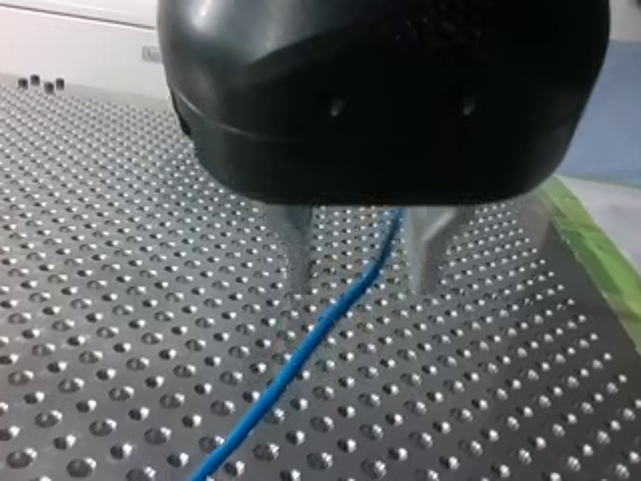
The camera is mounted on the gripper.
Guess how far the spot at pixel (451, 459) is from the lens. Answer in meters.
0.234 m.
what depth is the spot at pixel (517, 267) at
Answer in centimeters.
42.3 cm.
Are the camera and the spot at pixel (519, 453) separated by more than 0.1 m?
Yep.
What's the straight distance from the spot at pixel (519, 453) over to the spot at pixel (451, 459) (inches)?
1.2 in.
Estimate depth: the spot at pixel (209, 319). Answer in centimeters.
29.9 cm.
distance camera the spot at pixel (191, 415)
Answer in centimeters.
23.3 cm.
